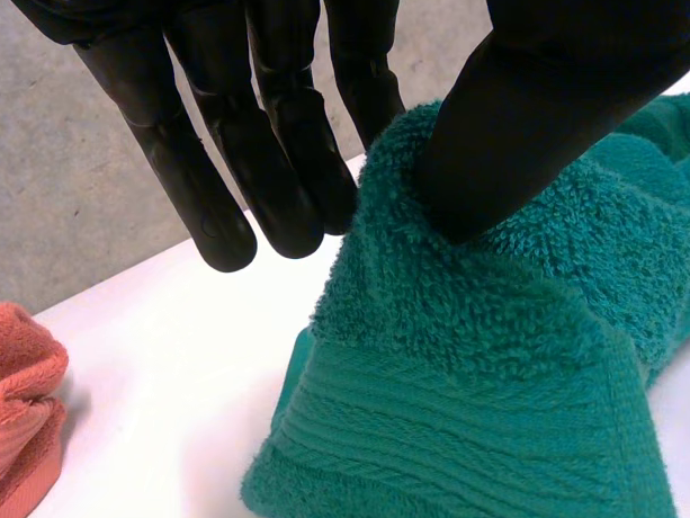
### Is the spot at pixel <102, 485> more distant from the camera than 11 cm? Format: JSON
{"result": true}

